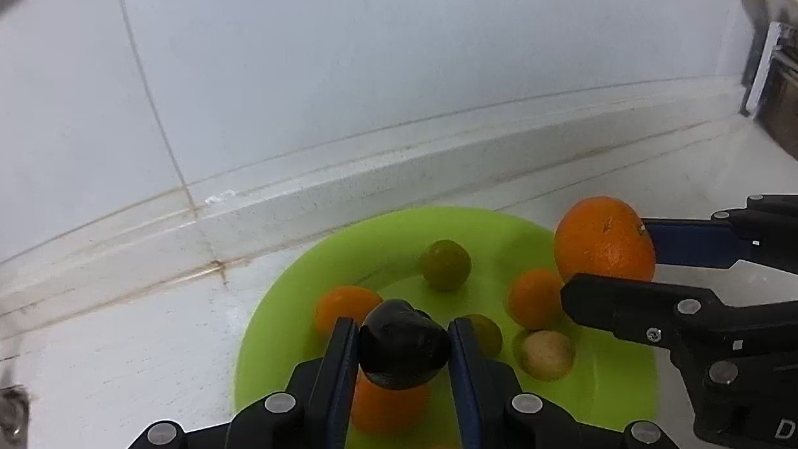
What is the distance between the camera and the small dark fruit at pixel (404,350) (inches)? Looks like 4.1 in.
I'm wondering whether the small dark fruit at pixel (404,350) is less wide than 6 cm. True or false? True.
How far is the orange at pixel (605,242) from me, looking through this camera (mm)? Around 120 mm.
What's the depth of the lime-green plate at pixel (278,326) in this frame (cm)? About 20.3 cm.
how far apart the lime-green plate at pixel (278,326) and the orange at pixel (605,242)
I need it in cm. 16.5 cm or so.
